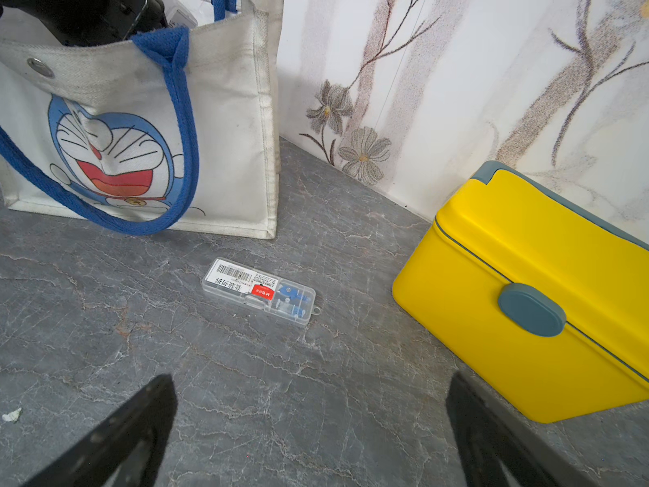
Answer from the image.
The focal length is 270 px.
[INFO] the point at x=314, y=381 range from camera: 11 inches
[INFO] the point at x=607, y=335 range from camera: 9 inches
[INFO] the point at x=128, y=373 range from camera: 9 inches
